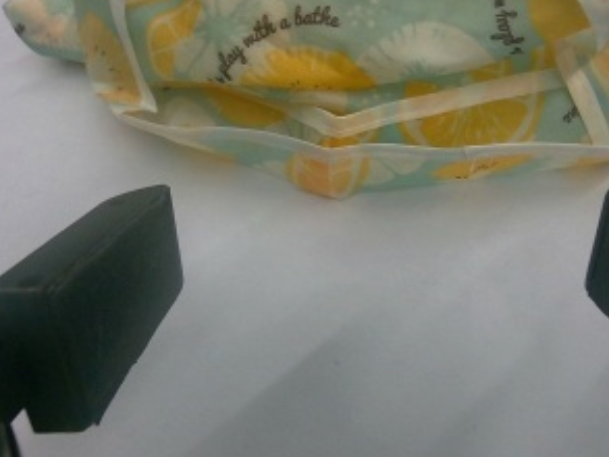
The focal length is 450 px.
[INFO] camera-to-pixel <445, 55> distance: 126 mm
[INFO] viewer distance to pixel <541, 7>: 115 mm
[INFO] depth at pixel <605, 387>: 108 mm
